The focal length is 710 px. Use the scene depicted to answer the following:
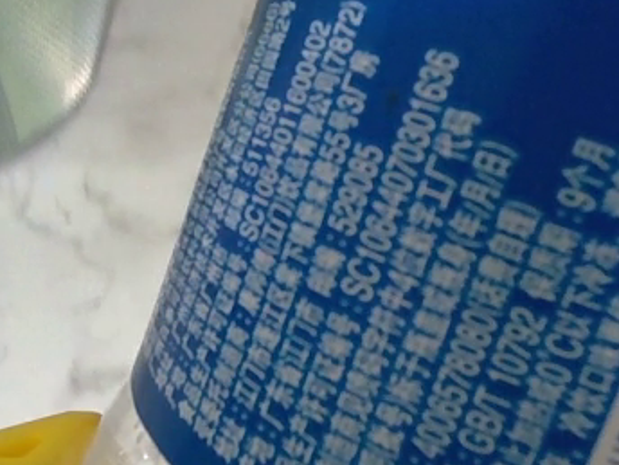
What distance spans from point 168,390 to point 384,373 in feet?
0.072

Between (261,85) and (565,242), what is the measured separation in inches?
1.13

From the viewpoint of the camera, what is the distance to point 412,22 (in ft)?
0.170

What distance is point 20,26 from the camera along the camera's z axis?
276 mm

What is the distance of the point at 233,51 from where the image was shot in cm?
46.0

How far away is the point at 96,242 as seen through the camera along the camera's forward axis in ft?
1.218

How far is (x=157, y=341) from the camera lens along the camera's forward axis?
6.7cm

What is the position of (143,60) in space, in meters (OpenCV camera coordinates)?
(-0.101, -0.105, 0.431)

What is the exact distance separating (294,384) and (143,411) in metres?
0.020

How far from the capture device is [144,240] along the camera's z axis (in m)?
0.381

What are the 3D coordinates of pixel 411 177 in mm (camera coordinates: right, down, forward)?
(7, -4, 51)

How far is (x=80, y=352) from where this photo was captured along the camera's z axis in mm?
344

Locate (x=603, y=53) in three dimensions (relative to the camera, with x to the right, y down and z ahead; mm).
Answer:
(20, -12, 47)

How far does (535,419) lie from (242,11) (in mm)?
462

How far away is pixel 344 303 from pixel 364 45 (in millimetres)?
20

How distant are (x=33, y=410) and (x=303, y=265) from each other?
0.309 m

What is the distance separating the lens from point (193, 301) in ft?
0.205

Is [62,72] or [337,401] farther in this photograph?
[62,72]

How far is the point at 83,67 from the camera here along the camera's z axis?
0.365 metres

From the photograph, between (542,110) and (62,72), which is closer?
(542,110)

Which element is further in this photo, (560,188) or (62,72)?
(62,72)
